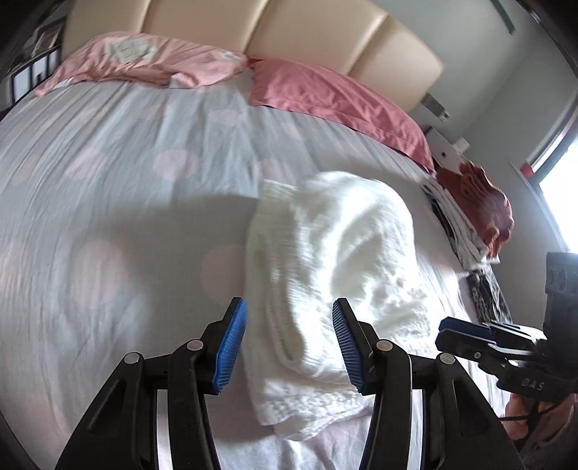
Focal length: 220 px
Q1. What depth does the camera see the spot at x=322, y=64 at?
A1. 0.719 metres.

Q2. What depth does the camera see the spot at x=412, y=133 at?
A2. 0.667 metres.

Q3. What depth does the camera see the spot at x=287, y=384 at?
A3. 0.151 metres.

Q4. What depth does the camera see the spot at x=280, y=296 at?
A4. 0.174 metres.

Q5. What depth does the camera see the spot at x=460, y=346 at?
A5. 0.123 metres.

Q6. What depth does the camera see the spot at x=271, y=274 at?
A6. 0.187 metres.

